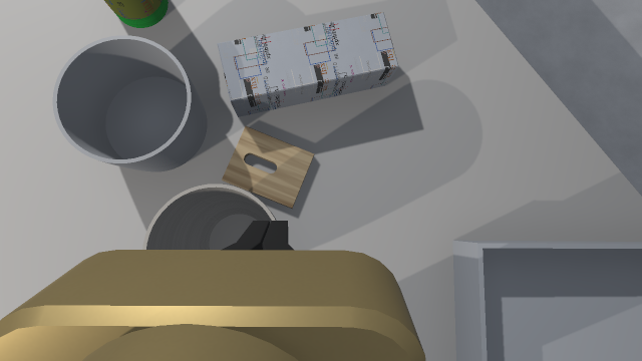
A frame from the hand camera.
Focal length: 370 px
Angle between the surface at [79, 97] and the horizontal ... 88 deg
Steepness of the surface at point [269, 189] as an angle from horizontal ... 0 deg
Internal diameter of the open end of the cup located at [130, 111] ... 9.0cm
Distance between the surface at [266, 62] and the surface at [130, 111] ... 13.2cm
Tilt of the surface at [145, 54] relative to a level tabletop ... 88 deg
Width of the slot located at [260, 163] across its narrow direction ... 1.1cm
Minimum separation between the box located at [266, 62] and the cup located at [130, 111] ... 2.4cm
